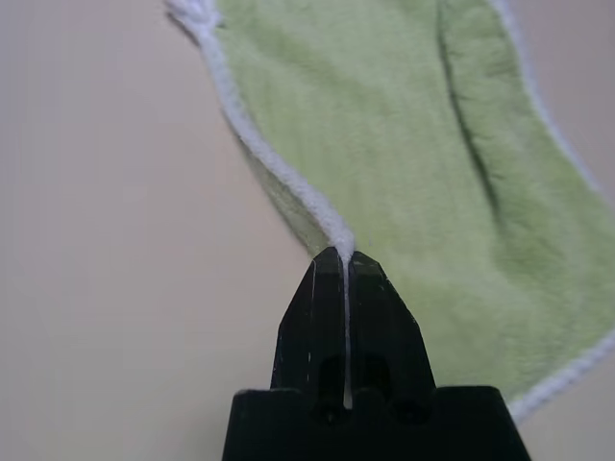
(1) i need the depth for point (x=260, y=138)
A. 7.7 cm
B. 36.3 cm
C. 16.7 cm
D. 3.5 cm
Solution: C
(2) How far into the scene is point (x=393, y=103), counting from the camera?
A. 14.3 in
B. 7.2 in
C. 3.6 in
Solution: B
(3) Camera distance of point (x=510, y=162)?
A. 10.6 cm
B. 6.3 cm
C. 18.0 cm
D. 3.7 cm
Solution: C
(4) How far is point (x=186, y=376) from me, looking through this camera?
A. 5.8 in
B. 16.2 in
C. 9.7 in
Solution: A
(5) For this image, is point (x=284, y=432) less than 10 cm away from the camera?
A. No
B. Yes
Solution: B
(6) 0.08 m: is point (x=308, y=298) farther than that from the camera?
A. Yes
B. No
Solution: A
